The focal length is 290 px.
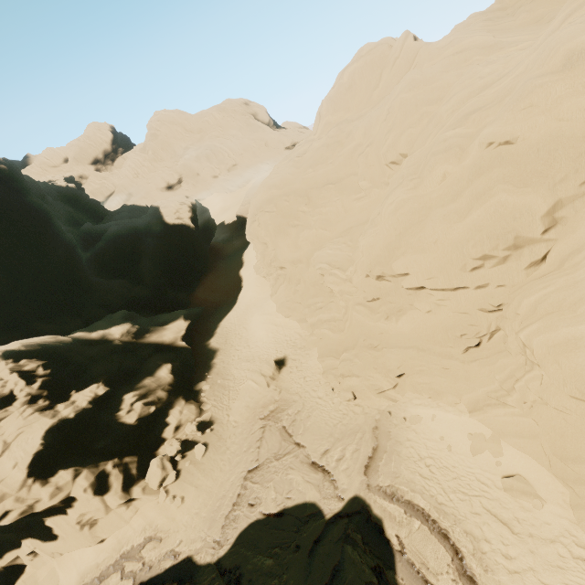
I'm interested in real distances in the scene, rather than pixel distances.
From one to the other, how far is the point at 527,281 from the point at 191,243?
37792 millimetres

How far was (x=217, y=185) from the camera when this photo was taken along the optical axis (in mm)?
72875

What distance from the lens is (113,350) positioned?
24.4 m

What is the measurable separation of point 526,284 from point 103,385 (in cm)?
2459

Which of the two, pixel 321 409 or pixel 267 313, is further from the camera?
pixel 267 313

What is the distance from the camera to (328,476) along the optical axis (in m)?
14.3

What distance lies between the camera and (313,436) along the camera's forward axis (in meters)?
16.5

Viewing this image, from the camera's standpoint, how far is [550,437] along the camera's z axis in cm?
899

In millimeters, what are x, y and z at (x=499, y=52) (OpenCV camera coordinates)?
(9627, -11158, 13602)

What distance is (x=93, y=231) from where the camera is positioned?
4212cm

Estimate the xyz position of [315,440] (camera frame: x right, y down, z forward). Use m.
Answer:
(1.29, 8.17, 16.19)

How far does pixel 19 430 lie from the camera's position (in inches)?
648

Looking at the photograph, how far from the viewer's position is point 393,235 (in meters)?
13.9

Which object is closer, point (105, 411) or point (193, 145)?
point (105, 411)

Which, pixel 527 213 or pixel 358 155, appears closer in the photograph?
pixel 527 213

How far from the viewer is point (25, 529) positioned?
16359 millimetres

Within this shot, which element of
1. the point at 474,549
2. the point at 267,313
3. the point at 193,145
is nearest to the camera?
the point at 474,549

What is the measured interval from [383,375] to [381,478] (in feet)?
16.0

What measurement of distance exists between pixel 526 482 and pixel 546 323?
6.49 metres

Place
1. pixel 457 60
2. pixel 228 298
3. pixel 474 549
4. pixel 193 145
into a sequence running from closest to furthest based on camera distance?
pixel 474 549 → pixel 457 60 → pixel 228 298 → pixel 193 145

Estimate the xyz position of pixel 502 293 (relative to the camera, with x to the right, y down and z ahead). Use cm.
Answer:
(797, 5, 1111)

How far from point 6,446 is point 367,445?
19318mm

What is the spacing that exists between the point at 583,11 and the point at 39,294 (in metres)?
41.7
